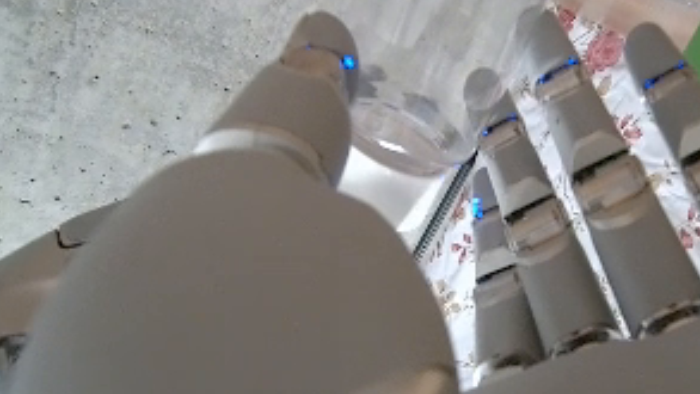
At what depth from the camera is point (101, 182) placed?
76.5cm

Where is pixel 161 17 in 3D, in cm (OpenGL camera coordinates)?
(-20.5, 18.9, -69.5)

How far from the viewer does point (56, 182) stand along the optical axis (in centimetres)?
74.8

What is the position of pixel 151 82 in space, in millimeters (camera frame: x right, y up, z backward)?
(-226, 125, -726)

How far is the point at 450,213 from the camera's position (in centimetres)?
87.4

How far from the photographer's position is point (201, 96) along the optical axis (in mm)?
753

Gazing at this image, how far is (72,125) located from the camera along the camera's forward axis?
72.1 centimetres

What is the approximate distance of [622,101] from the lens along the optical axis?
0.62m

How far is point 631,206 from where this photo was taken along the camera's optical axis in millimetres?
102

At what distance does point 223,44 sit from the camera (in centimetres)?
73.0

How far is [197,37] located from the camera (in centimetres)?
71.6
